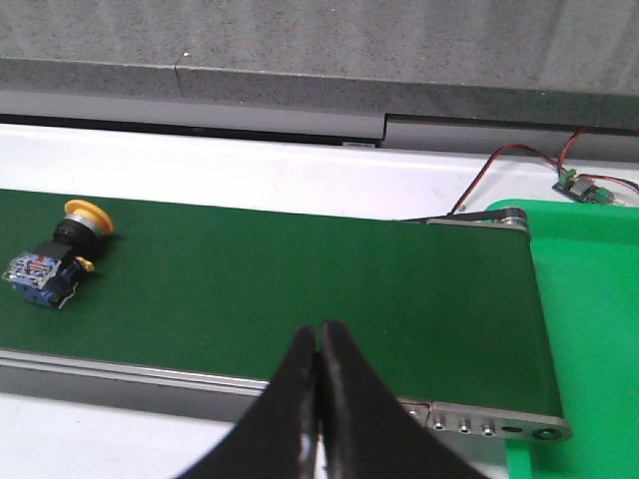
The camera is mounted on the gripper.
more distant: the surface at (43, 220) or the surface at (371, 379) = the surface at (43, 220)
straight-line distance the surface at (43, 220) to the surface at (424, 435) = 0.41 meters
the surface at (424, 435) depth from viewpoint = 0.07 meters
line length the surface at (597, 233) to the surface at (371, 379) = 0.44 meters
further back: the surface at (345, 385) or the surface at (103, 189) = the surface at (103, 189)
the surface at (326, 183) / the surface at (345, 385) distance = 0.45 meters
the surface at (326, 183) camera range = 0.53 meters
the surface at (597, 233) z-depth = 0.45 meters
